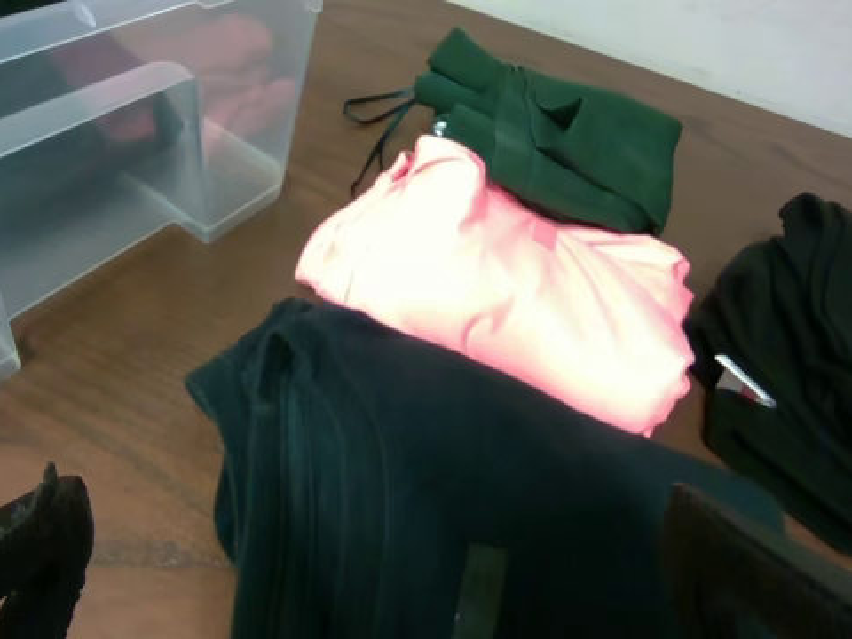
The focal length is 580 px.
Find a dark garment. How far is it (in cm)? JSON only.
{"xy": [421, 480], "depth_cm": 17.7}
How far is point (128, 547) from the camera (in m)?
0.19
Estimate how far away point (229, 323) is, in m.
0.26
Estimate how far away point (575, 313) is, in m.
0.25
